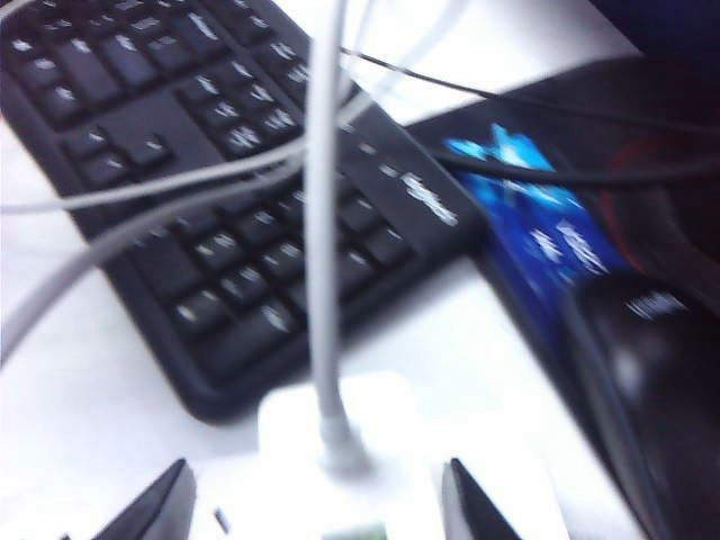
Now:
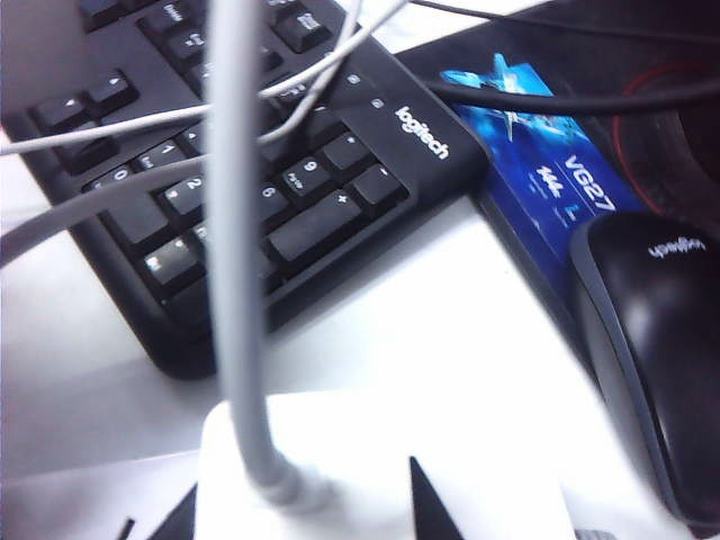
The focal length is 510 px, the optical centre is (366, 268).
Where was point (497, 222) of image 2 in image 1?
[497, 282]
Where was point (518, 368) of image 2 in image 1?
[515, 421]
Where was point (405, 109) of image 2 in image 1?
[413, 177]
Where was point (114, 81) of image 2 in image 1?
[152, 145]
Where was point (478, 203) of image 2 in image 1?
[479, 265]
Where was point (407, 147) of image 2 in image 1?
[415, 213]
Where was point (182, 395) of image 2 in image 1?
[209, 436]
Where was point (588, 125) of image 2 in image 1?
[583, 196]
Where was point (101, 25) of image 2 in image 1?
[142, 94]
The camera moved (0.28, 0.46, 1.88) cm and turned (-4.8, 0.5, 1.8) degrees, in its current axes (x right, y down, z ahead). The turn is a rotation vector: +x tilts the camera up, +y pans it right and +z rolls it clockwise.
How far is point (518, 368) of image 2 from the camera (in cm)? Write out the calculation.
Match in image 1: (515, 421)
Lens distortion: small
Without the rotation = (515, 421) rotated by (4.8, -0.5, -1.8) degrees = (511, 371)
Parallax in x = 511 - 518 = -7 px, too small to triangulate
Depth: about 19.1 cm
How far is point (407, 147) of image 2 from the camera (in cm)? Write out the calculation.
Match in image 1: (415, 213)
Lens distortion: small
Without the rotation = (415, 213) rotated by (4.8, -0.5, -1.8) degrees = (409, 168)
Parallax in y = 168 - 147 = 21 px
Pixels from centre = 168 - 268 = -100 px
Depth = (focal length * move down - pixels from centre * move ahead) / parallax = (510 * 0.46 - (-100) * 1.88) / 21 = (234.6 - (-188)) / 21 = 422.6 / 21 = 20.1 cm
